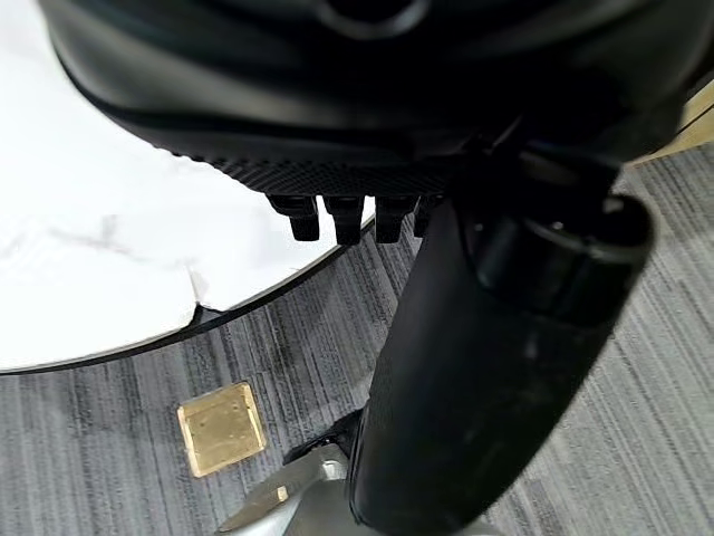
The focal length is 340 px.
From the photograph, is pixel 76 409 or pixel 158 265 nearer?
pixel 158 265

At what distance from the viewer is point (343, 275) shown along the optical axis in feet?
2.218

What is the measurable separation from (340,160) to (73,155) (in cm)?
29.6

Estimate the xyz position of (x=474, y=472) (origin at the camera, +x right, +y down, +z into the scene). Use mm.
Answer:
(18, 34, 61)

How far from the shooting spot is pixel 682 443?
64.0 cm

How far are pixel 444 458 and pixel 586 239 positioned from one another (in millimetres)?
45

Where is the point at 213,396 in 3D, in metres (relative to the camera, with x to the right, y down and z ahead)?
(-0.277, 0.197, 0.586)

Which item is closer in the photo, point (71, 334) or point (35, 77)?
point (35, 77)

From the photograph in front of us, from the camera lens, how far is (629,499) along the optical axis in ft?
1.974

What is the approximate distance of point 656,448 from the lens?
0.634m

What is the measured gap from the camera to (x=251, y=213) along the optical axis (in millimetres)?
296

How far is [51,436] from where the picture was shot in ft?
1.795

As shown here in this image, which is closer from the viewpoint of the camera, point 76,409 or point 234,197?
point 234,197

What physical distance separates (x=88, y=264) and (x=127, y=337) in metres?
0.072

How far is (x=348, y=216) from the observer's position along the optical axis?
135 mm

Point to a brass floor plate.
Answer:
(222,427)

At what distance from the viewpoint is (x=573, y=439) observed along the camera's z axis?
2.058 feet

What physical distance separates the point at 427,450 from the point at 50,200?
354 millimetres
